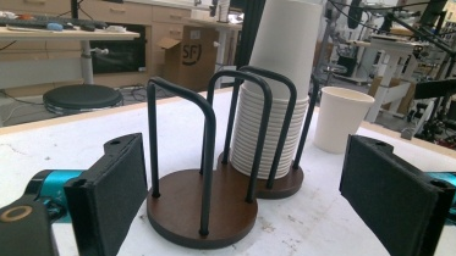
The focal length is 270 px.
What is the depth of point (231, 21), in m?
2.493
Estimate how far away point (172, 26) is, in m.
2.873
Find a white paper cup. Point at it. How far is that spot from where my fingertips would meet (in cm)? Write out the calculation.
Where the fingertips would meet: pixel (242, 163), depth ~ 11.4 cm
White paper cup: pixel (346, 104), depth ~ 38.1 cm
Forward = object depth - fingertip depth = 38.1 - 11.4 = 26.7 cm
Right of the fingertips ~ 17.2 cm
Down from the fingertips ~ -6.8 cm
Total distance = sqrt(forward**2 + right**2 + down**2) = sqrt(26.7**2 + 17.2**2 + (-6.8)**2) = 32.5 cm
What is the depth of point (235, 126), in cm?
30.9
